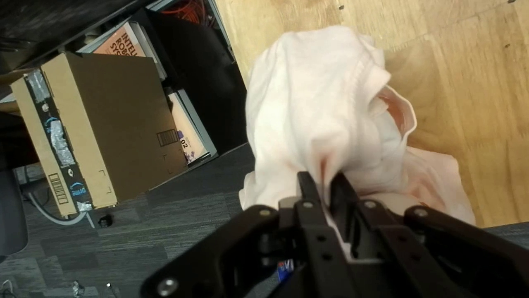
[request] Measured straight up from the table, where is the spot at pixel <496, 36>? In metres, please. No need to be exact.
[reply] 0.00
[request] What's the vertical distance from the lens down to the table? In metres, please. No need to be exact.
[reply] 0.39
